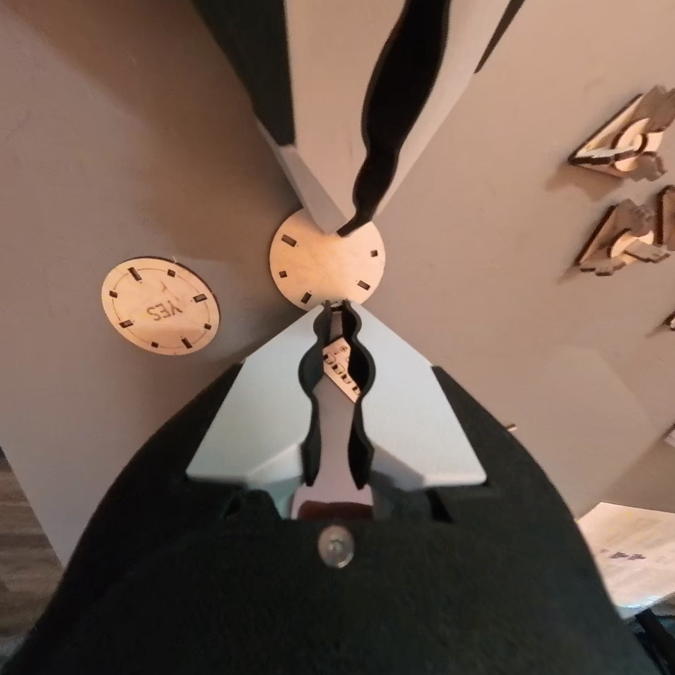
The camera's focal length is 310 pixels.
Find the distance between the disc at [326, 260] and the camera.
Answer:
14.2 centimetres.
Please tell me the depth of the surface at [149, 313] as seen from the camera.
Answer:
15.0 centimetres.
the camera and the surface at [190, 635] less than 2 centimetres apart? True or false?
Answer:
False.
Report the point-to-point distance between the disc at [326, 260] and the surface at [659, 616].
Answer:
474.6 centimetres.
For this image, determine the depth of the surface at [633, 420].
Answer:
22.3 centimetres.
If you measured from the camera, would the surface at [615, 572] or the surface at [176, 138] be closer?
Answer:
The surface at [176, 138].
Along the viewing direction, how far away is the surface at [659, 616]?
Answer:
285.3 centimetres.
